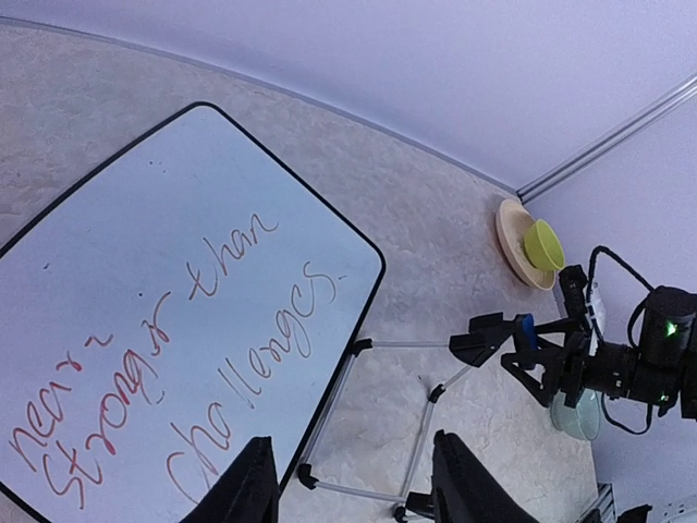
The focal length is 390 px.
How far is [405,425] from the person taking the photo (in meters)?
0.382

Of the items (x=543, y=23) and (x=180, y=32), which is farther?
(x=543, y=23)

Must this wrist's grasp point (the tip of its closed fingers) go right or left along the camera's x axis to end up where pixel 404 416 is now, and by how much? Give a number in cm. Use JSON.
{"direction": "right", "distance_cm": 5.7}

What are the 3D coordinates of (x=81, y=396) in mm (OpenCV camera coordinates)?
(-193, 96, 218)

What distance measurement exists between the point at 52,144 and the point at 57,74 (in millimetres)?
103

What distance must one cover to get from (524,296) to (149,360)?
620 mm

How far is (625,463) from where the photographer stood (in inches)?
23.82

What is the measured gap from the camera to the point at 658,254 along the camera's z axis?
0.629 m

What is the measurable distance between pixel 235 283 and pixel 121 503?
21.1cm

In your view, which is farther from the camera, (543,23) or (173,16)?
(543,23)

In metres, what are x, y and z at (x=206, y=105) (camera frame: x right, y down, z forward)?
(-0.167, -0.183, 0.403)

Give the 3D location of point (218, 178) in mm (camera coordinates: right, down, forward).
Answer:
(-135, -86, 374)

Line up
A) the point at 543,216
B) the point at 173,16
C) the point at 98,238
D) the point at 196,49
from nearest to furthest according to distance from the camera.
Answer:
the point at 98,238
the point at 173,16
the point at 196,49
the point at 543,216

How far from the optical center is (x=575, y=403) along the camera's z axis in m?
0.343

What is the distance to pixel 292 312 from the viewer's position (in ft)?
1.178

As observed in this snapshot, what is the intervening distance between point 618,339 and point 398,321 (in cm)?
58.2

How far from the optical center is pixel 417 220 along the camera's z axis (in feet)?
1.806

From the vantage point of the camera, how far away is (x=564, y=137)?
2.376 feet

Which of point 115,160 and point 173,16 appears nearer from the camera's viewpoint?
point 115,160

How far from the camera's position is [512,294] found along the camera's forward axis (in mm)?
632

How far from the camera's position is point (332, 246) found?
1.395 feet

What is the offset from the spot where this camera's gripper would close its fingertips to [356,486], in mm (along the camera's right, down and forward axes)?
(5, 159, 224)

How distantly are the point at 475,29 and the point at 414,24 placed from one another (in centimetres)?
9.6

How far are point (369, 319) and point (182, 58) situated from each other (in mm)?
414

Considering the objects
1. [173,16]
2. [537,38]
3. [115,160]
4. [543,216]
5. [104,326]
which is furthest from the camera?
[543,216]

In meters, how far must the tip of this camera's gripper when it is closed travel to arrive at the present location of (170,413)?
0.220

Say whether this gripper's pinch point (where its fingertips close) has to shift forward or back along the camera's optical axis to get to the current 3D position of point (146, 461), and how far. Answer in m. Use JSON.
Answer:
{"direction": "forward", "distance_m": 0.132}
